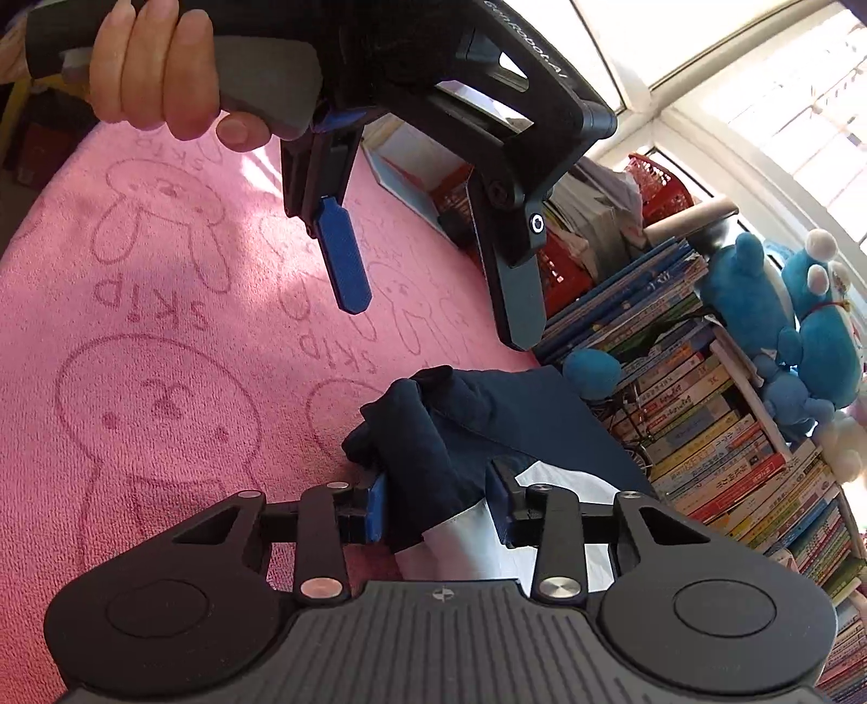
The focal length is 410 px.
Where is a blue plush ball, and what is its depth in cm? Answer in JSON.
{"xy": [594, 372], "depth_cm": 49.8}
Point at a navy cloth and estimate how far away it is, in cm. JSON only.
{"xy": [489, 421], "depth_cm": 21.9}
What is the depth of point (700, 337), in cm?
47.7
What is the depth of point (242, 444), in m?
0.14
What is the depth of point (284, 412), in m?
0.16
